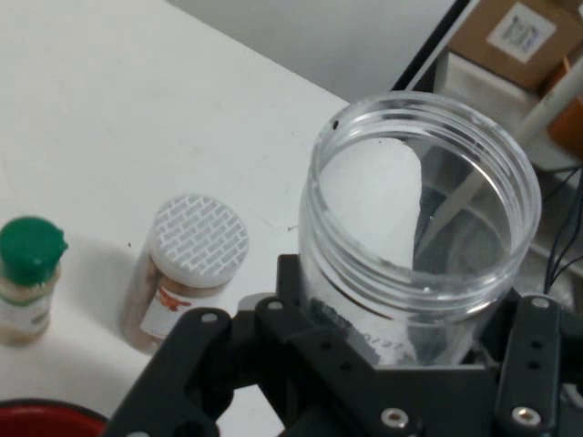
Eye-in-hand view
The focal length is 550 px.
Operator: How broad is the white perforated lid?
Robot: 6.1 cm
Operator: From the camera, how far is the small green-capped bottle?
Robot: 32.2 cm
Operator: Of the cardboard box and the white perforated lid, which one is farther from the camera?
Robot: The cardboard box
